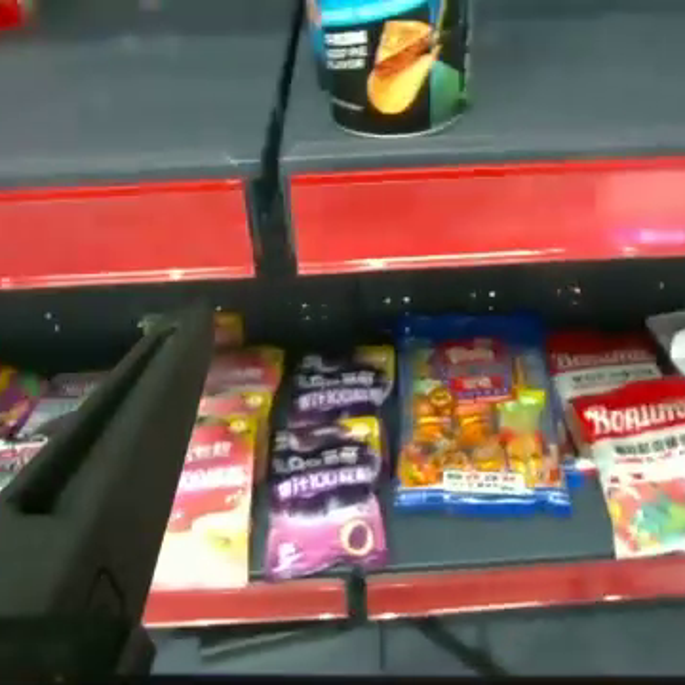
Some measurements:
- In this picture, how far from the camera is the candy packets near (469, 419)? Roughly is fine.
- The estimated depth of the candy packets near (469, 419) from the camera is 61 centimeters.
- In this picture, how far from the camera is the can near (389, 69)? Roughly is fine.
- The estimated depth of the can near (389, 69) from the camera is 24 centimeters.
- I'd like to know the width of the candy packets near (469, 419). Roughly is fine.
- The span of the candy packets near (469, 419) from edge to edge is 16 centimeters.
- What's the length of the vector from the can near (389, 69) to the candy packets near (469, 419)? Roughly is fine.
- The distance from the can near (389, 69) to the candy packets near (469, 419) is 41 centimeters.
